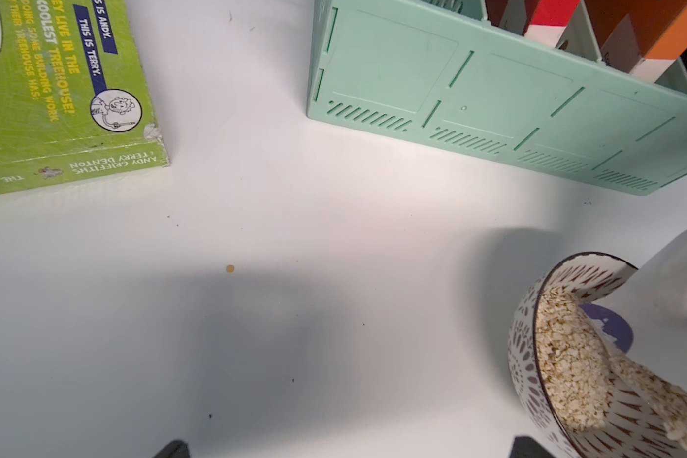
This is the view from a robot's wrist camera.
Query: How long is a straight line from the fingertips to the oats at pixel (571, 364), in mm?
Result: 173 mm from the fingertips.
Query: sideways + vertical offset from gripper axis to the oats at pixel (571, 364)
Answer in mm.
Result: To line the gripper up with the oats at pixel (571, 364) in its own frame, it should move 136 mm to the right and 59 mm down.
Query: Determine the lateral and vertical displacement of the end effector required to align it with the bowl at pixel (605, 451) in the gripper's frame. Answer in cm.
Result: You'd move 13.9 cm to the right and 8.2 cm down.
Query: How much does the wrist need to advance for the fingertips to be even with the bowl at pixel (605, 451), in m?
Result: About 0.053 m, forward only.
